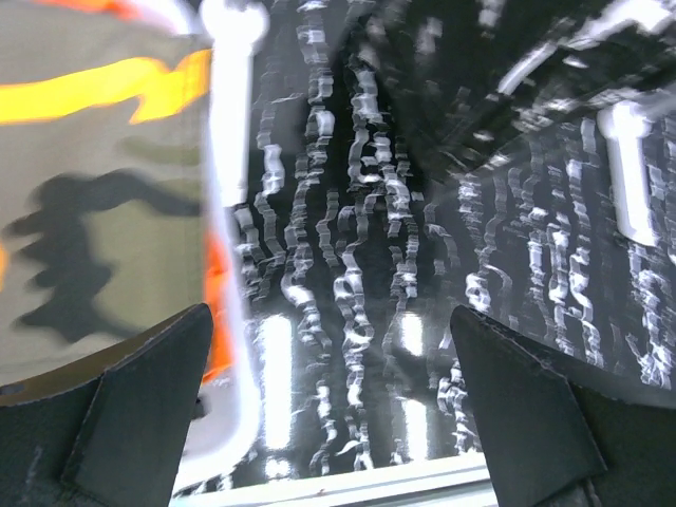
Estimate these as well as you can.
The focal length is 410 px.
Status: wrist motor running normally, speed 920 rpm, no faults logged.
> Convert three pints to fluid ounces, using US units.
Three US pints is 48 US fluid ounces.
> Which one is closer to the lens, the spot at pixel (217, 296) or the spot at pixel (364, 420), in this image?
spot at pixel (217, 296)
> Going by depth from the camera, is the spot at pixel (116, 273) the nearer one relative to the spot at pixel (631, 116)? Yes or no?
yes
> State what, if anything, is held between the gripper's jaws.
The gripper doesn't appear to be holding anything.
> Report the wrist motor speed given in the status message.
The wrist motor speed is 920 rpm.
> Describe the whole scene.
Two dark gripper jaws reach in from the bottom corners over a dark surface covered in wavy whitish lines and a few white bars. On the left is a greyish item with a yellow stripe, dark splotches and orange at its edges, bordered by a white rim. A glossy black material lies toward the top right.
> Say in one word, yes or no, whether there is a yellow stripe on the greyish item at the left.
Yes
